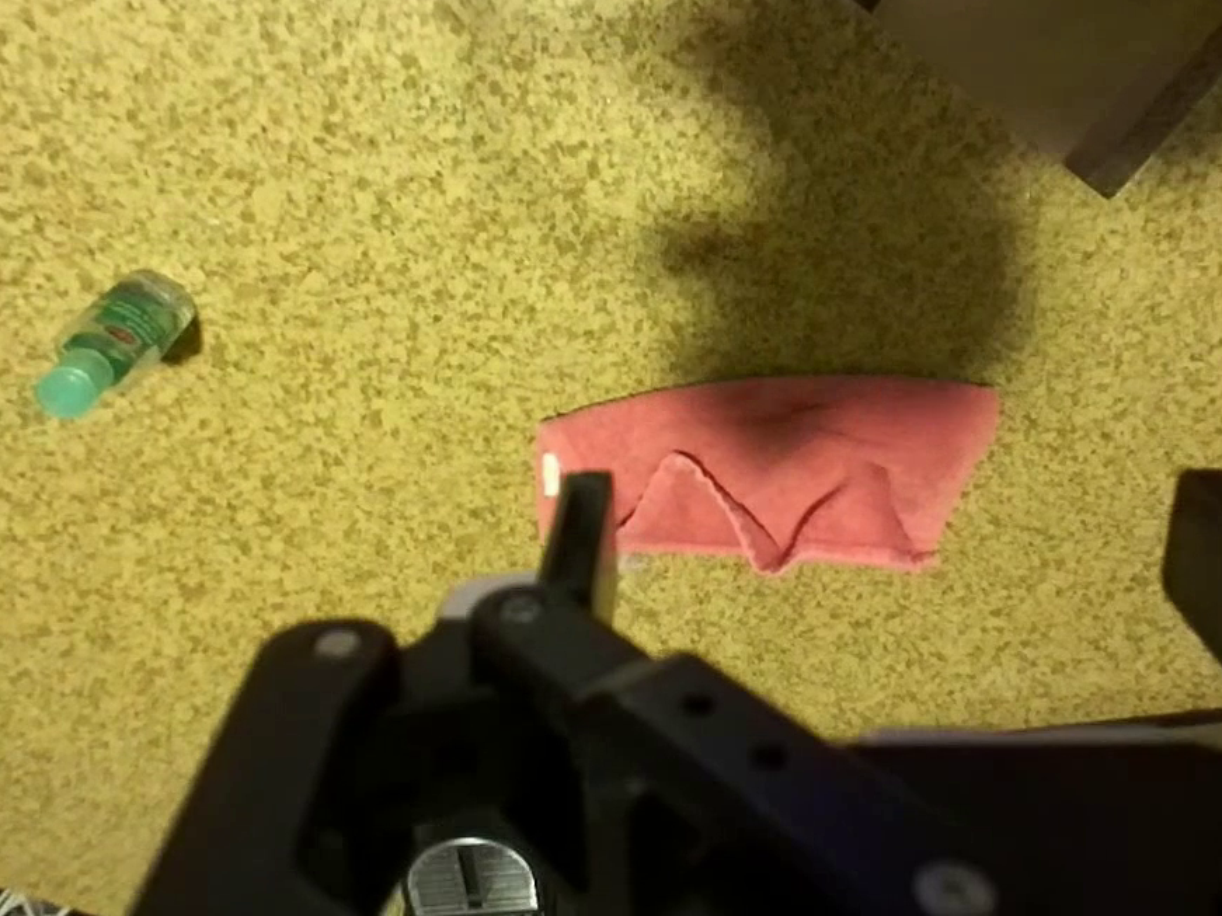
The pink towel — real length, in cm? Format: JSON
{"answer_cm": 26}
